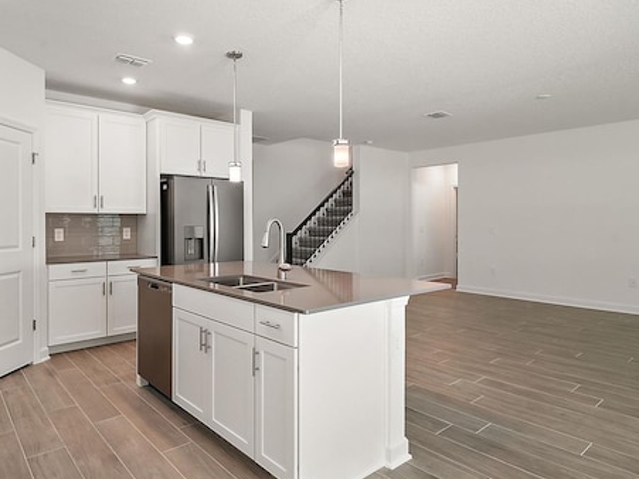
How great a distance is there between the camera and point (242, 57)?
3598mm

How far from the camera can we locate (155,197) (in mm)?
4617

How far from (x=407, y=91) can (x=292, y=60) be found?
150cm

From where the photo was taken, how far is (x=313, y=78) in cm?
422

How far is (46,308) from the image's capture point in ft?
12.5

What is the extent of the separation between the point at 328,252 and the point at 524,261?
10.3 ft

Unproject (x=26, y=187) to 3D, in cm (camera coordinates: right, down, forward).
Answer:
(-244, -43, 351)

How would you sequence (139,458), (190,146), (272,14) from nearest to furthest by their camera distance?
(139,458)
(272,14)
(190,146)

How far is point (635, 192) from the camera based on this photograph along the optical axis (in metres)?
6.34

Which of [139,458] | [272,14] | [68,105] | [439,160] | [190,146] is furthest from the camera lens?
[439,160]

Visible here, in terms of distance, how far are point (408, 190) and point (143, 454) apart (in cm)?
743

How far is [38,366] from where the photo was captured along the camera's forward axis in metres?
3.66

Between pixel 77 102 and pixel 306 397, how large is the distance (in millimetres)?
4140

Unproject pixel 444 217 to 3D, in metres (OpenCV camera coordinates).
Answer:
(2.68, -0.49, 9.96)

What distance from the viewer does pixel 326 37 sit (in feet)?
10.7

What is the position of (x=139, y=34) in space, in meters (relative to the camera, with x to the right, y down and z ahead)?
(-1.30, -1.47, 3.09)

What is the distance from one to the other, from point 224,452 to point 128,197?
3.08m

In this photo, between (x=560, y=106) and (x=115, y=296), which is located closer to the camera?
(x=115, y=296)

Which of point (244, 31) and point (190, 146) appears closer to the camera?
point (244, 31)

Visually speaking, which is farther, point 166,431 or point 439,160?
point 439,160

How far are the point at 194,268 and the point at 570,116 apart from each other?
17.2ft

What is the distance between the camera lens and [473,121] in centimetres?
615

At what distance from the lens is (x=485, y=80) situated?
4.36m
